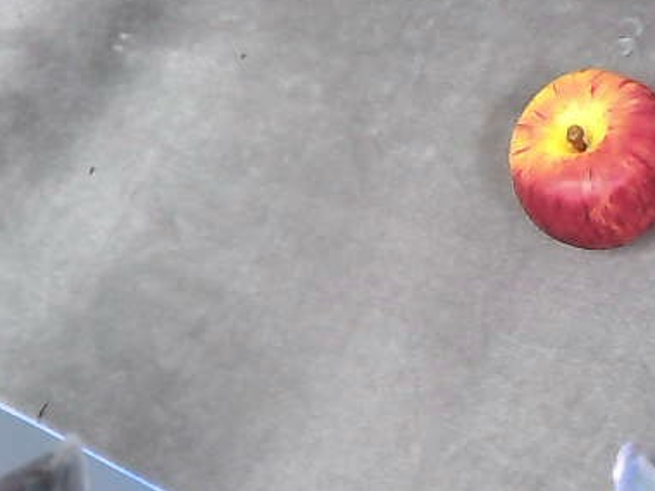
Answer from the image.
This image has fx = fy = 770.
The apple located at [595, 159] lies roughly 8.7 inches from the fingertips.
